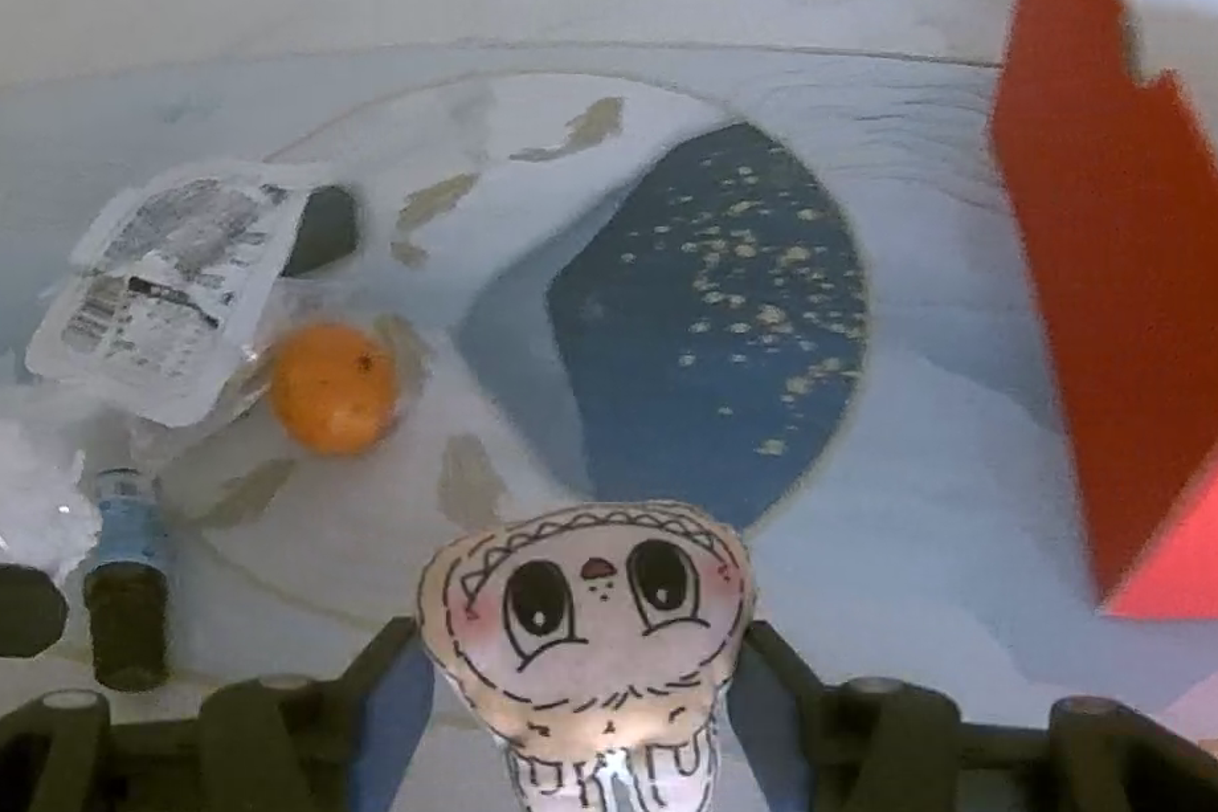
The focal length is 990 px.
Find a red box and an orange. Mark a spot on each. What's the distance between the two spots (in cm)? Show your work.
Red box: pixel (1189, 53), depth ≈ 30.0 cm
Orange: pixel (336, 382), depth ≈ 26.0 cm
Gap across the image ≈ 31.8 cm
Depth gap = 30.0 - 26.0 = 4.0 cm
Straight-line distance = sqrt(gap across the image^2 + depth gap^2) = sqrt(31.8^2 + 4.0^2) = 32.1 cm
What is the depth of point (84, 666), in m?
0.246
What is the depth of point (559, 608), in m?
0.135
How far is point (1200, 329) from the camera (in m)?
0.182
